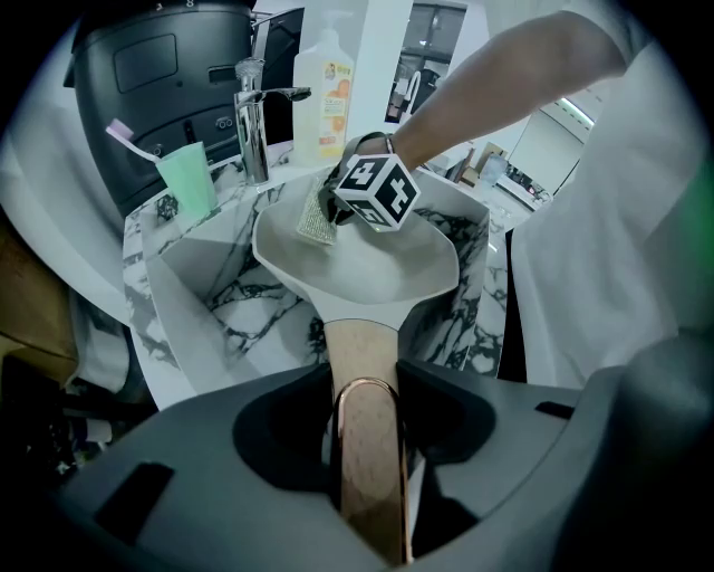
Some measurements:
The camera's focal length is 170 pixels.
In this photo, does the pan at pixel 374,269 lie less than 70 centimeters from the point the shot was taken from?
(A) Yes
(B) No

A

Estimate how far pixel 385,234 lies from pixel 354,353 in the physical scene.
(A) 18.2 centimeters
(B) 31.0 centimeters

B

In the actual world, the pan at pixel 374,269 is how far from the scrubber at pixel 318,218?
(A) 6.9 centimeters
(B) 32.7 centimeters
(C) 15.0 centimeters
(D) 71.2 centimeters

C

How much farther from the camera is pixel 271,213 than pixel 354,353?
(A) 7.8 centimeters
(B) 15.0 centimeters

B

